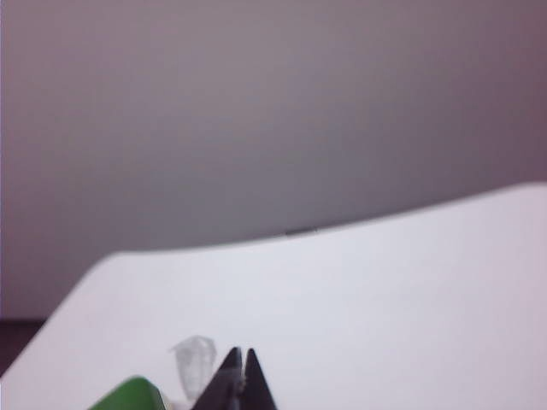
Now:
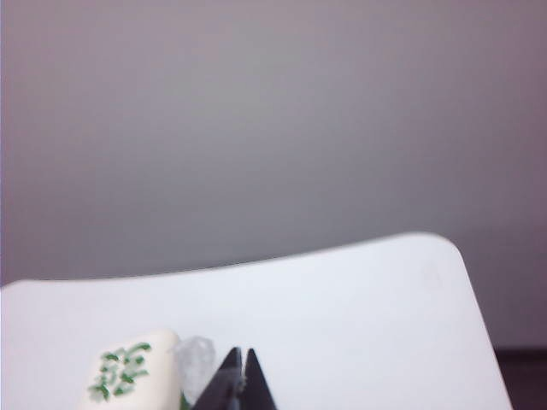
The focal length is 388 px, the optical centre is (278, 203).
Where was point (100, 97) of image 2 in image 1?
[168, 66]
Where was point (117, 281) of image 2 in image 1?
[205, 248]
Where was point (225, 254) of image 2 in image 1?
[302, 216]
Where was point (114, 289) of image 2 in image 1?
[203, 255]
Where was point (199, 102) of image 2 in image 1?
[266, 59]
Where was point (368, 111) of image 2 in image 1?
[459, 43]
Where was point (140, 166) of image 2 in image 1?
[212, 133]
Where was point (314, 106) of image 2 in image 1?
[393, 45]
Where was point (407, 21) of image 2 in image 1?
out of view
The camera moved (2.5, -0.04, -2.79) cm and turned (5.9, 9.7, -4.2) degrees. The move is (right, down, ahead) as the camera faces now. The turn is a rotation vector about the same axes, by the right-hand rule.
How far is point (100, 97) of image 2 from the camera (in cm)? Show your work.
In image 1: (168, 66)
Lens distortion: small
Without the rotation = (168, 66) rotated by (-5.9, -9.7, 4.2) degrees = (107, 92)
Disparity in x = 107 - 100 = 7 px, too small to triangulate
Estimated depth ≈ 75.6 cm
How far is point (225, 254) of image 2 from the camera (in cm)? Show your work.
In image 1: (302, 216)
Lens distortion: small
Without the rotation = (302, 216) rotated by (-5.9, -9.7, 4.2) degrees = (234, 256)
Disparity in x = 234 - 225 = 9 px, too small to triangulate
Estimated depth ≈ 95.1 cm
